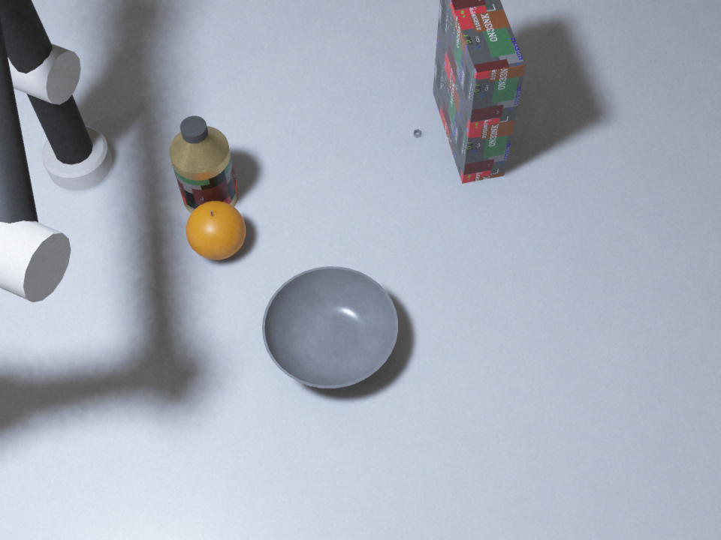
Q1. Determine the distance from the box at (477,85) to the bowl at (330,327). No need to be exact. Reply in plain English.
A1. The Euclidean distance from the box at (477,85) to the bowl at (330,327) measures 32 cm.

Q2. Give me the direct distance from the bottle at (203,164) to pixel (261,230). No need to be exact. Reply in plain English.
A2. The distance from the bottle at (203,164) to pixel (261,230) is 12 cm.

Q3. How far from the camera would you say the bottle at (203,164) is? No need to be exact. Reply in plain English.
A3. The distance from the camera to the bottle at (203,164) comes out to 115 cm.

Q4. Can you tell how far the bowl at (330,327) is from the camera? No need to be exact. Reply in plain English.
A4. As far as I can tell, the bowl at (330,327) is 116 cm from the camera.

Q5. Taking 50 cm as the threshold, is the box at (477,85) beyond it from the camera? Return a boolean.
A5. True

